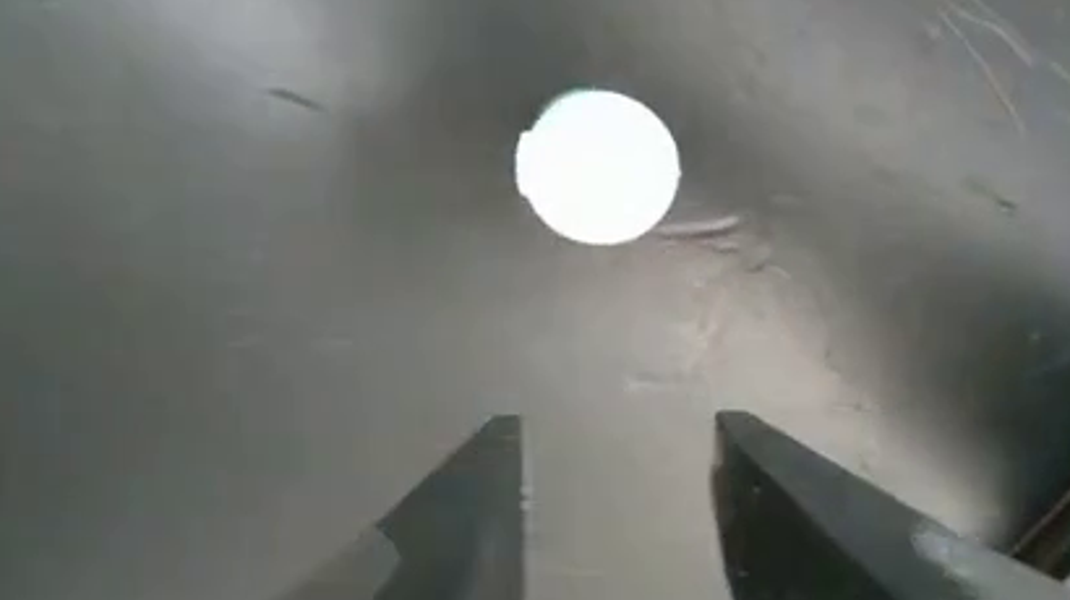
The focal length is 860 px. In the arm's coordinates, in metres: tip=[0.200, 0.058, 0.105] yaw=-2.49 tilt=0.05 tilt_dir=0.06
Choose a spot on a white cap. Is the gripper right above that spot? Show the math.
White cap: at (598, 173)
Spot straight below the gripper: (617, 239)
Gap right in the picture ≈ -0.006 m
Gap up in the picture ≈ 0.027 m
Picture right, in the arm's axes = (cos(yaw), sin(yaw)) = (cos(-2.49), sin(-2.49)) = (-0.795, -0.606)
Picture up, in the arm's axes = (-sin(yaw), cos(yaw)) = (0.606, -0.795)
Move = gap right × picture right + gap up × picture up = -0.006 × (-0.795, -0.606) + 0.027 × (0.606, -0.795) = (0.021, -0.018) m
Target = tip + move = (0.200, 0.058) + (0.021, -0.018) = (0.221, 0.040) m
Length of the move = √(0.021² + (-0.018)²) = 0.028 m
Lined up (within 0.02 m)? 0.028 ≥ 0.02, so no
